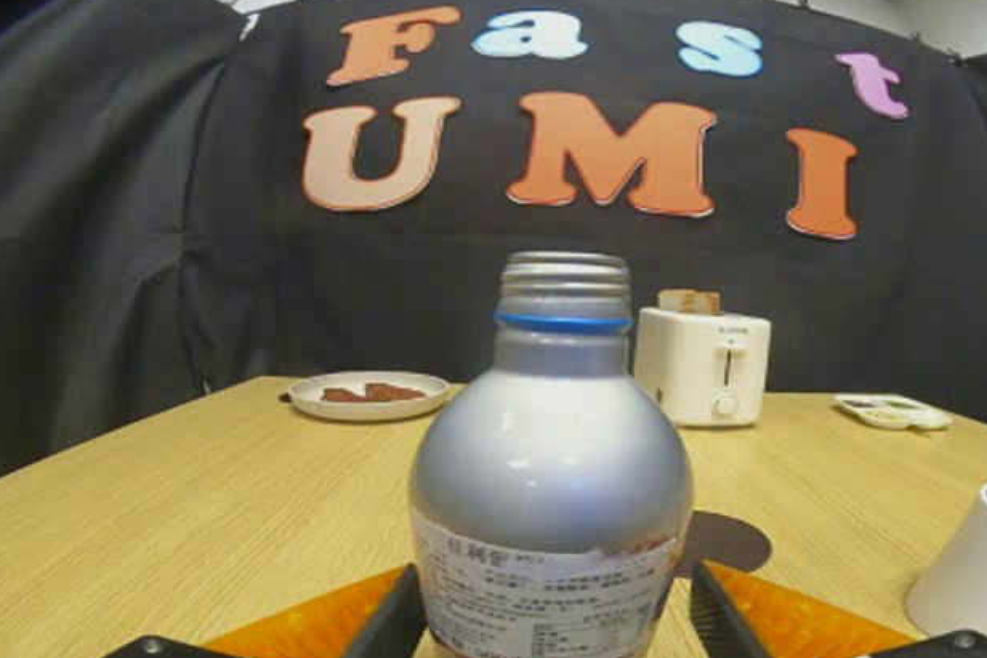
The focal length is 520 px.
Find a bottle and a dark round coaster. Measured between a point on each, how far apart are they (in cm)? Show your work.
Bottle: at (550, 521), depth ≈ 9.6 cm
Dark round coaster: at (726, 540), depth ≈ 28.0 cm
Gap across the image ≈ 12.6 cm
Depth gap = 28.0 − 9.6 = 18.4 cm
Straight-line distance = √(gap across the image² + depth gap²) = √(12.6² + 18.4²) = 22.3 cm
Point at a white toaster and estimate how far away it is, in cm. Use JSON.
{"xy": [704, 362], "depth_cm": 52.7}
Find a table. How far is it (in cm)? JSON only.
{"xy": [178, 521], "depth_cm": 25.3}
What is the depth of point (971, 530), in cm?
16.0
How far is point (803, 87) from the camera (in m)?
0.615
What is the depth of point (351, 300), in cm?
76.4
